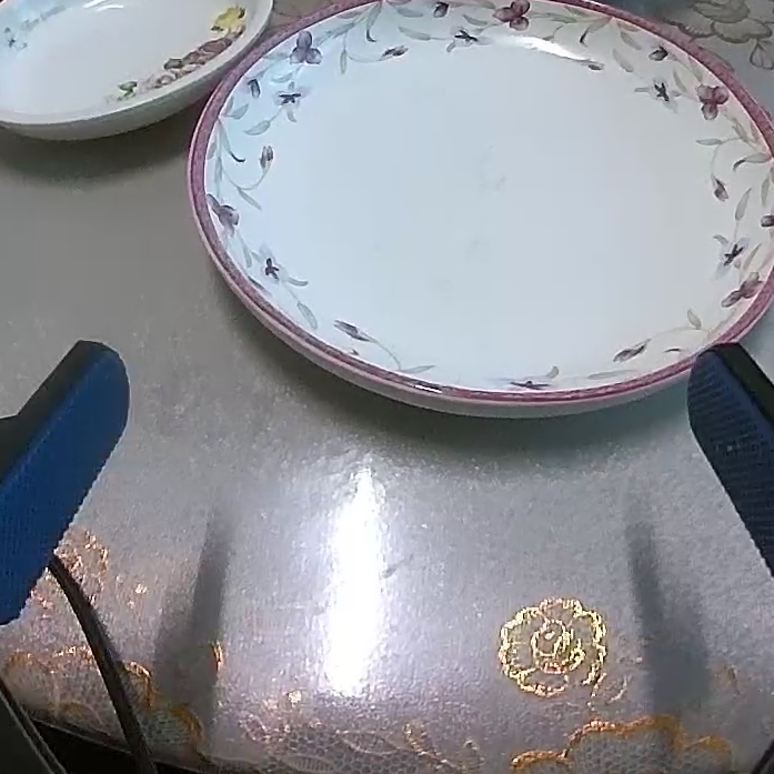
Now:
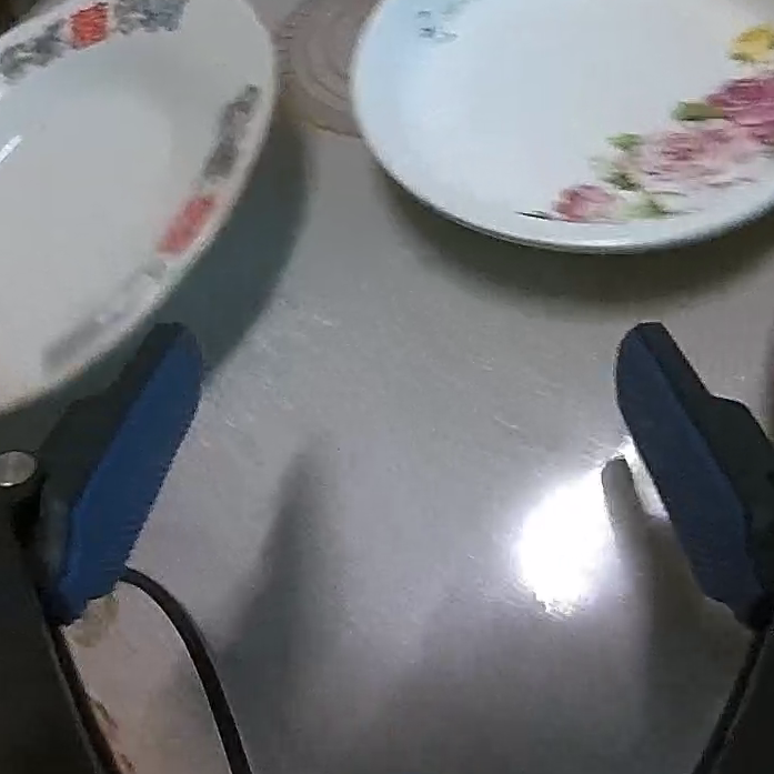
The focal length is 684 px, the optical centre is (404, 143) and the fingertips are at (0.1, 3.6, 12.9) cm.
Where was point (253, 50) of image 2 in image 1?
out of view
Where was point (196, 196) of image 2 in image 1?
out of view
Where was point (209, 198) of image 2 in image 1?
out of view
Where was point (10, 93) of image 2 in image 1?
out of view
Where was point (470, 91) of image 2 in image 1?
[36, 77]
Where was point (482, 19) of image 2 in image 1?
[46, 31]
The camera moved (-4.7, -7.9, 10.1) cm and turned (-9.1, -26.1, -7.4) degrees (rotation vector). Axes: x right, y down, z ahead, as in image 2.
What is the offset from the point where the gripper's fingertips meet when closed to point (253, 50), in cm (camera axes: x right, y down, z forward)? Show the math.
Same point in image 1: out of view, so can't triangulate
Depth by eye ~ 22.1 cm
Right of the camera ~ -5.0 cm
Down from the camera ~ -3.1 cm
From the fingertips = (right, down, depth) - fingertips = (-5.0, -3.1, 22.1) - (0.1, 3.6, 12.9) = (-5.1, -6.7, 9.2) cm
Would closing now pinch that exact spot? no
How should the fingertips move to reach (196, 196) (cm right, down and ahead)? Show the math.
Same point in image 1: out of view, so can't triangulate
Depth by eye ~ 19.4 cm
Right of the camera ~ -6.1 cm
Down from the camera ~ 1.5 cm
From the fingertips = (right, down, depth) - fingertips = (-6.1, 1.5, 19.4) - (0.1, 3.6, 12.9) = (-6.2, -2.1, 6.5) cm
Would closing now pinch that exact spot? no
